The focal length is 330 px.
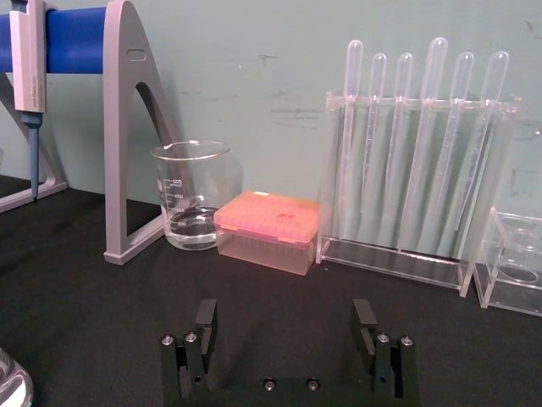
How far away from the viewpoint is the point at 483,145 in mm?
321

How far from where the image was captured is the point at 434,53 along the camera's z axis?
296 millimetres

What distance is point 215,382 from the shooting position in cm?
24.0

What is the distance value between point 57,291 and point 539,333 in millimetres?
446

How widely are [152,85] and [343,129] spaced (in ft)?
0.735

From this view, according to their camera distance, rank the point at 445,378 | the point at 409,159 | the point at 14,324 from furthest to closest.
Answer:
the point at 409,159
the point at 14,324
the point at 445,378

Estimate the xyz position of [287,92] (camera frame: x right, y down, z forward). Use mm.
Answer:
(22, -131, 393)

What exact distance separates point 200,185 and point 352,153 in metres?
0.177

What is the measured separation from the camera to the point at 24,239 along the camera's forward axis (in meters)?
0.434

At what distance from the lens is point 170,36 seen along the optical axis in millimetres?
424

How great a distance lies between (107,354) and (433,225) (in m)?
0.350

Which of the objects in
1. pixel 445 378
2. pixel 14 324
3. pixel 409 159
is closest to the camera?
pixel 445 378

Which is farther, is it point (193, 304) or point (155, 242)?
point (155, 242)

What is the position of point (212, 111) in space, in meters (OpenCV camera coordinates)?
(-0.075, -0.122, 0.443)

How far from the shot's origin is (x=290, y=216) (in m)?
0.374

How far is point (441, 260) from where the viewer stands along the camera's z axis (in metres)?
0.379

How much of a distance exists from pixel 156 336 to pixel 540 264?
0.362m

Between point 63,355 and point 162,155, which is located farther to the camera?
point 162,155

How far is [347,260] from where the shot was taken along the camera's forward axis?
0.381 meters

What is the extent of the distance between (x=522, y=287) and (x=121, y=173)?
0.417m

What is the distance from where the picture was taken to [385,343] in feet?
0.447

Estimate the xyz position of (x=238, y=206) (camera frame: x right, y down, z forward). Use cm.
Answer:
(-3.6, 0.3, 40.0)
